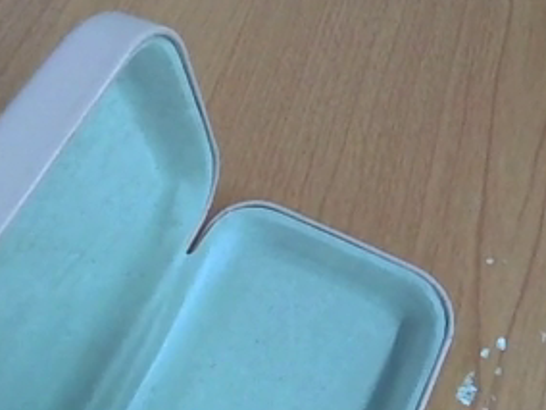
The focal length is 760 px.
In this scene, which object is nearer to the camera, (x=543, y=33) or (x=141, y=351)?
(x=141, y=351)

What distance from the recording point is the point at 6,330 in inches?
6.23

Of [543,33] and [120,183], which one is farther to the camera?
[543,33]

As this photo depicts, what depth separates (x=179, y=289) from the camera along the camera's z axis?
19.3 cm

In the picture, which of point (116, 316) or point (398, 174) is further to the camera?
point (398, 174)

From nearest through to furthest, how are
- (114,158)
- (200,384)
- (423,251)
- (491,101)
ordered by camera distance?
(114,158) < (200,384) < (423,251) < (491,101)

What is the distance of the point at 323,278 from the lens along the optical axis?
20.2 centimetres

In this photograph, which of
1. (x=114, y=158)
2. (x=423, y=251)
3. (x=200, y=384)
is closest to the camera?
(x=114, y=158)

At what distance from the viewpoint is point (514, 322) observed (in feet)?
0.673

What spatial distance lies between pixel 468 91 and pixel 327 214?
6.5 centimetres

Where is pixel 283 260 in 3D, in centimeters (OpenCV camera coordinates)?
(0.3, 1.5, 20.3)

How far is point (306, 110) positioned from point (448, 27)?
0.196 ft

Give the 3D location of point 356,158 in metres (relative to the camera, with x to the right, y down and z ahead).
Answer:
(0.025, -0.014, 0.225)

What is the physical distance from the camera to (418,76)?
23.9cm

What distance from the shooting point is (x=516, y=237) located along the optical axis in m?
0.216

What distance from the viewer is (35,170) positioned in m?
0.127

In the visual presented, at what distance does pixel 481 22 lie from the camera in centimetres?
25.0

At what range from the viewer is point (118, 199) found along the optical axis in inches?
7.03

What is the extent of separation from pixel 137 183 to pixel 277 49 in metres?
0.080

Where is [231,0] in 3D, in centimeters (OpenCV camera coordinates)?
(-1.3, -6.7, 24.8)

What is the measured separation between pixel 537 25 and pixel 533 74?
0.069 ft

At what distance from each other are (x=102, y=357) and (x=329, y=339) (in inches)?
2.23

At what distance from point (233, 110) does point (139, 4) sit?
49 mm
